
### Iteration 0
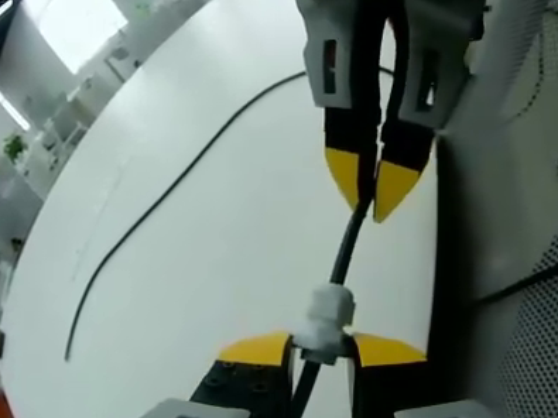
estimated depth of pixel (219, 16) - 102 cm
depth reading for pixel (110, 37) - 256 cm
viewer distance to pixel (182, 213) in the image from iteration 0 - 39 cm

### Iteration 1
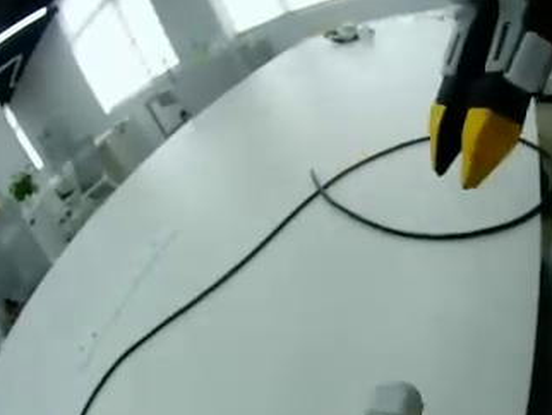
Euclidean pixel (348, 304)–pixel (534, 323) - 17 cm
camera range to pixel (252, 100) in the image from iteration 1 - 116 cm
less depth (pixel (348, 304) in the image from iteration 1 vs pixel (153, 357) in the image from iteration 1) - Pixel (348, 304) in the image from iteration 1
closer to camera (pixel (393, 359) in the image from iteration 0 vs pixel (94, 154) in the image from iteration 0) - Pixel (393, 359) in the image from iteration 0
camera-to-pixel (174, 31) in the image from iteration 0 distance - 134 cm
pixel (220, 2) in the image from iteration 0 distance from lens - 128 cm
